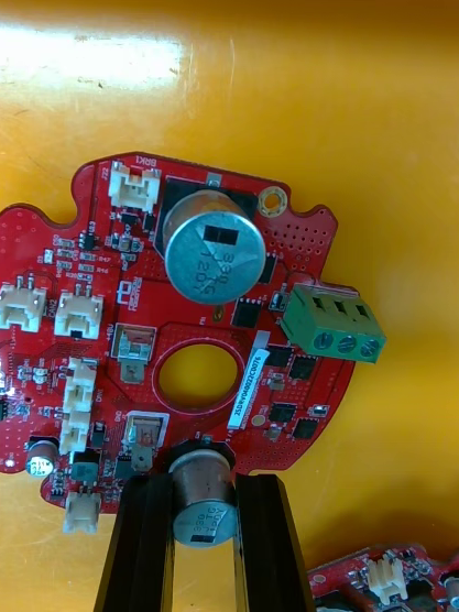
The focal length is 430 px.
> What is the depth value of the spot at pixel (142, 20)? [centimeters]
It's roughly 7.5 centimeters from the lens.
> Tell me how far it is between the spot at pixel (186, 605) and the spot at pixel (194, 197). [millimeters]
It comes to 133 millimeters.
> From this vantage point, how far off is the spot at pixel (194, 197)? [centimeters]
I'd say 7.6 centimeters.
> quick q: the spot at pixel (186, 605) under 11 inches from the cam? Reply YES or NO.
YES.
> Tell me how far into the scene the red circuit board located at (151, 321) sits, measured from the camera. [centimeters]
About 9.1 centimeters from the camera.
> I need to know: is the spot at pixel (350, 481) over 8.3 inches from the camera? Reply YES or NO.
NO.
